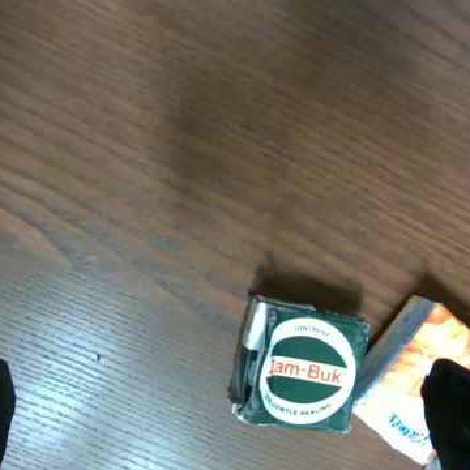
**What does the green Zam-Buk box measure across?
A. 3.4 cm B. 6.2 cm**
B

